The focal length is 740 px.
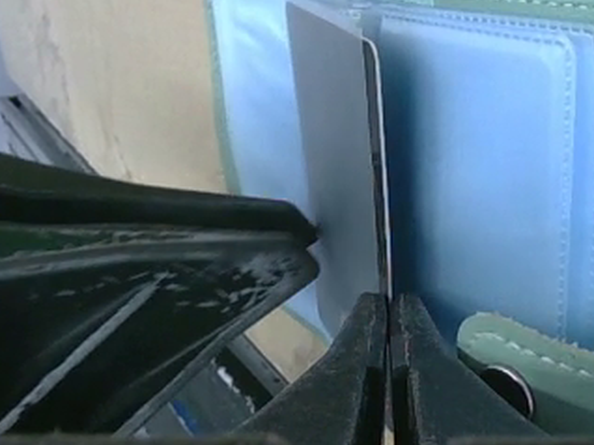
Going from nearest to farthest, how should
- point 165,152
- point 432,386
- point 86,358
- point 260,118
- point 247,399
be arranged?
1. point 432,386
2. point 86,358
3. point 260,118
4. point 247,399
5. point 165,152

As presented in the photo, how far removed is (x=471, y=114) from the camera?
0.123 m

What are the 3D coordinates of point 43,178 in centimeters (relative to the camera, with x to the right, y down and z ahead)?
(-5.9, -1.0, 18.1)

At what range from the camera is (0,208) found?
176 mm

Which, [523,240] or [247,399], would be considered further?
[247,399]

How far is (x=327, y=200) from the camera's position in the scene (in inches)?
6.82

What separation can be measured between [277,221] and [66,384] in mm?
61

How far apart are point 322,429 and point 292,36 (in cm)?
11.5

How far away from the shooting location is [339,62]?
14.7 cm

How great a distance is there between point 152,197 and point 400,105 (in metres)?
0.068

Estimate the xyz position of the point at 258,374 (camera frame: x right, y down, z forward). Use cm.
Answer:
(-1.4, 5.8, 28.6)

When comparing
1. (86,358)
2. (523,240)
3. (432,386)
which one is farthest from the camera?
(86,358)

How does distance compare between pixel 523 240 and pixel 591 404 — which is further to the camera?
pixel 523 240

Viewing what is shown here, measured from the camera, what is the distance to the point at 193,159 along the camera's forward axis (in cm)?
28.5

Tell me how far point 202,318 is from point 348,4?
0.261 ft

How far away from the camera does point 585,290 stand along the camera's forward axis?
10.8cm

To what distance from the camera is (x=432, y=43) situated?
0.129 meters

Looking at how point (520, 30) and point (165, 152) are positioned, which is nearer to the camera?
point (520, 30)

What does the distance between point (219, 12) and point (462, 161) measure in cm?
10.3

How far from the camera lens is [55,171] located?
0.186 m

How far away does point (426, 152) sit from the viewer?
5.42 inches

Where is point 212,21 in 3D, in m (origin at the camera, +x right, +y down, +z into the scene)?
(-0.024, -0.057, 0.215)
